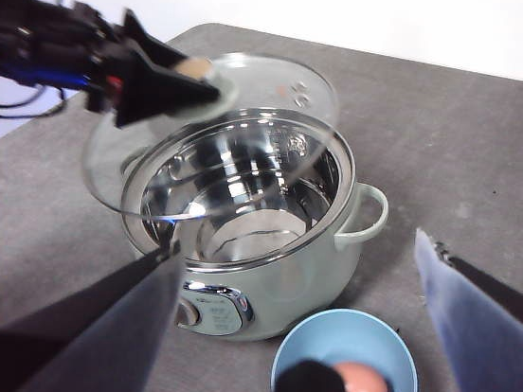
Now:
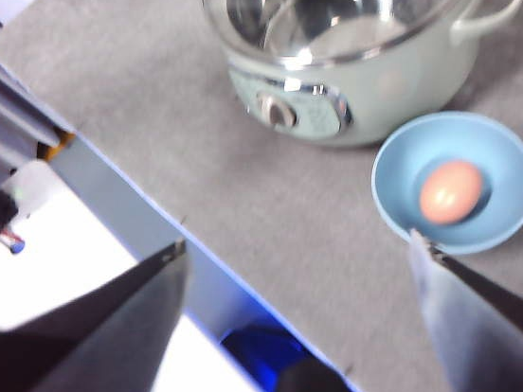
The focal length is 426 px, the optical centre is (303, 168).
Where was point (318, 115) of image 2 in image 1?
[221, 313]
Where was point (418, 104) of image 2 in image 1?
[313, 299]
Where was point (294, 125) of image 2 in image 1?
[197, 322]
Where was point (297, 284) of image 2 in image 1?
out of view
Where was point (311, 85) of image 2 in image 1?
[214, 288]
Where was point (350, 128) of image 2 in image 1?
[251, 324]
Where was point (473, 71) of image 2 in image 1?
[360, 263]
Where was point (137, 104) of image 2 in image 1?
[29, 294]
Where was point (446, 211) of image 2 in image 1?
out of view
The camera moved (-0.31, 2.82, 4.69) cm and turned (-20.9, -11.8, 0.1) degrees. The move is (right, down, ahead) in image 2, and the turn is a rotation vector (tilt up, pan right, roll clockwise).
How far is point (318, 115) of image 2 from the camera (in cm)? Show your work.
Match in image 1: (221, 313)
Lens distortion: small
Without the rotation = (221, 313) rotated by (20.9, 11.8, -0.1) degrees = (313, 151)
Shift in y = 151 - 115 = 36 px
Pixels from centre = 151 - 168 = -17 px
Depth = (focal length * move down - pixels from centre * move ahead) / shift = (426 * 2.82 - (-17) * 4.69) / 36 = (1201.32 - (-79.73)) / 36 = 1281.05 / 36 = 35.6 cm
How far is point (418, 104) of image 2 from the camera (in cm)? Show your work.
Match in image 1: (313, 299)
Lens distortion: small
Without the rotation = (313, 299) rotated by (20.9, 11.8, -0.1) degrees = (401, 140)
Shift in y = 140 - 104 = 36 px
Pixels from centre = 140 - 168 = -28 px
Depth = (focal length * move down - pixels from centre * move ahead) / shift = (426 * 2.82 - (-28) * 4.69) / 36 = (1201.32 - (-131.32)) / 36 = 1332.64 / 36 = 37.0 cm
